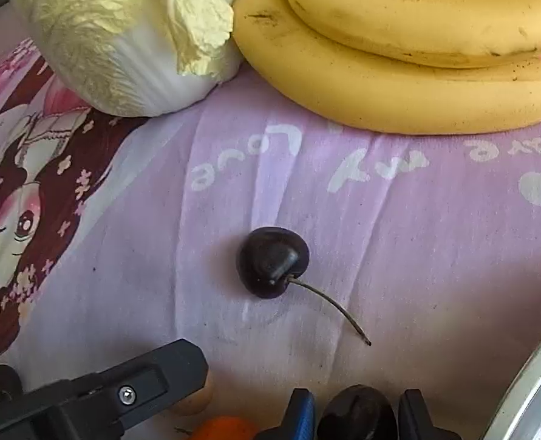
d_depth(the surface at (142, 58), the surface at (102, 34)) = 2.0cm
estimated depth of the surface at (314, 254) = 14.7cm
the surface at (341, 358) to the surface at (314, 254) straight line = 4.2cm
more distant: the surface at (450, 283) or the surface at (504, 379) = the surface at (450, 283)
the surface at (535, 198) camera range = 12.6cm
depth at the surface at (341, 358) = 12.7cm
